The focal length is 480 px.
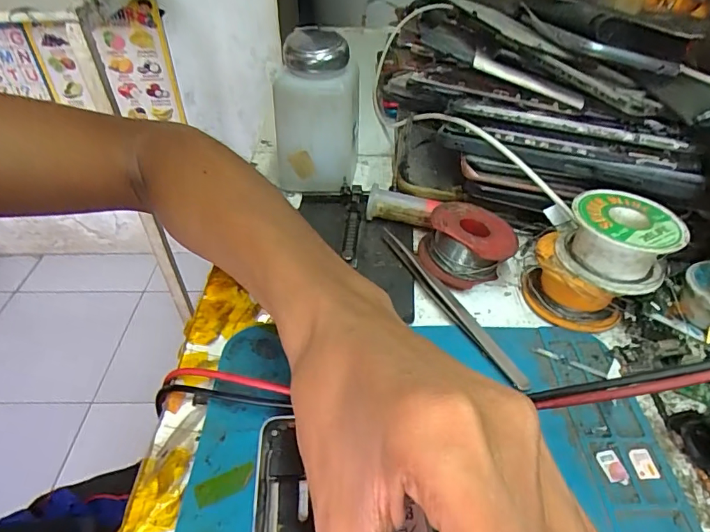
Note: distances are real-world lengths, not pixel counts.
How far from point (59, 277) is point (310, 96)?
5.723 ft

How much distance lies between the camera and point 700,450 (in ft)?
0.649

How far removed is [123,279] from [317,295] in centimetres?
165.0

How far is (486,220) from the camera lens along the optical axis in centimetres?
28.5

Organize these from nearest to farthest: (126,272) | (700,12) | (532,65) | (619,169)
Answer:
1. (619,169)
2. (532,65)
3. (700,12)
4. (126,272)

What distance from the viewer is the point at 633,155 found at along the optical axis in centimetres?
28.6

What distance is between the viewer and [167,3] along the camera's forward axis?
151.4 centimetres

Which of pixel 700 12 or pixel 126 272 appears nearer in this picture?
pixel 700 12

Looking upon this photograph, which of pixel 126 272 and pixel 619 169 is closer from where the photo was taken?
pixel 619 169

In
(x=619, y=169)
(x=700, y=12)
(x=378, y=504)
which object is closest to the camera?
(x=378, y=504)

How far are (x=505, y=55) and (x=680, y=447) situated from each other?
24.4cm

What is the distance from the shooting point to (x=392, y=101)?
449 mm

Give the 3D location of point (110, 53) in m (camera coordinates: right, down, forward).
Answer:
(-0.704, -0.614, 1.369)

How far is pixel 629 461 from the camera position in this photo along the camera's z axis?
0.201 metres

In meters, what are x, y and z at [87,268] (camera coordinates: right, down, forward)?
(-0.972, 0.010, 1.728)

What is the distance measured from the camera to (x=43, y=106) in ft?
0.958

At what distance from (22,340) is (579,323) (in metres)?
1.848

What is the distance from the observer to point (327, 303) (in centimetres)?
18.1

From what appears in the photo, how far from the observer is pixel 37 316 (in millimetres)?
1619

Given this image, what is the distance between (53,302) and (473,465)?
185.4 cm

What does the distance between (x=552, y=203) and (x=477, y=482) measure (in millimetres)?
236

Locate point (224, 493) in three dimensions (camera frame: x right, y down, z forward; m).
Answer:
(-0.052, 0.090, 0.188)

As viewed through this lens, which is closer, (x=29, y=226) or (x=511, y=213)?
(x=511, y=213)
